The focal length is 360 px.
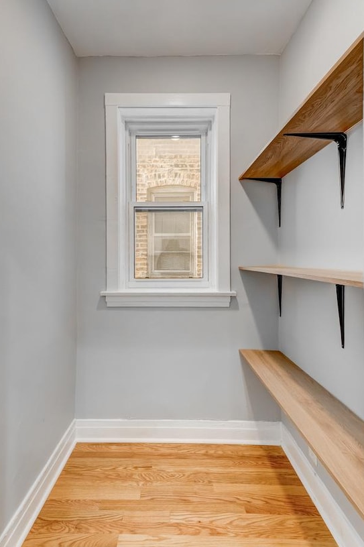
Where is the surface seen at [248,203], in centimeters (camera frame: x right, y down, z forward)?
(42, -44, 226)

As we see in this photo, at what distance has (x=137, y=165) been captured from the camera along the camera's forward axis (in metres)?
2.39

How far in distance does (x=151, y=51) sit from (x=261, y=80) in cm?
70

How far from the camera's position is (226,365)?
2.30 meters

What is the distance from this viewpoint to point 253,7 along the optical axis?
177 cm

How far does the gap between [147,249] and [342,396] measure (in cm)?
143

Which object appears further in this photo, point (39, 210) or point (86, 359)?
point (86, 359)

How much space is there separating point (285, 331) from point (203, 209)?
93 cm

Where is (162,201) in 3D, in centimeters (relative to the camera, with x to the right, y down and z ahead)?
(-13, -48, 238)

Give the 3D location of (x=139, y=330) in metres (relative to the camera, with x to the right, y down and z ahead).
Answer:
(-0.27, 0.36, 2.29)

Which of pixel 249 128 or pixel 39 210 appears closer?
pixel 39 210

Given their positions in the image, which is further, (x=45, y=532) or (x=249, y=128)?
(x=249, y=128)

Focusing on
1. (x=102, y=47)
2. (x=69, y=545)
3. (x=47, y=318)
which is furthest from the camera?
(x=102, y=47)

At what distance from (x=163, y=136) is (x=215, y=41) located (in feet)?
2.07

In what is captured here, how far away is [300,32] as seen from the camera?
187 centimetres

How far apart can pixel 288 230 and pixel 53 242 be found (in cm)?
131

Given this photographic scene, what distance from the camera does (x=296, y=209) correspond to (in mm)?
1965

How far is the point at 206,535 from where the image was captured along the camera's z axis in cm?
154

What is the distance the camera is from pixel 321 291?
1.69 m

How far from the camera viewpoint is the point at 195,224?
94.7 inches

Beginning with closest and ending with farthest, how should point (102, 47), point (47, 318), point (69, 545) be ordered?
point (69, 545) → point (47, 318) → point (102, 47)

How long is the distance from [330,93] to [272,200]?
118cm

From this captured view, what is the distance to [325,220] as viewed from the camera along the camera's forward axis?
5.28 ft
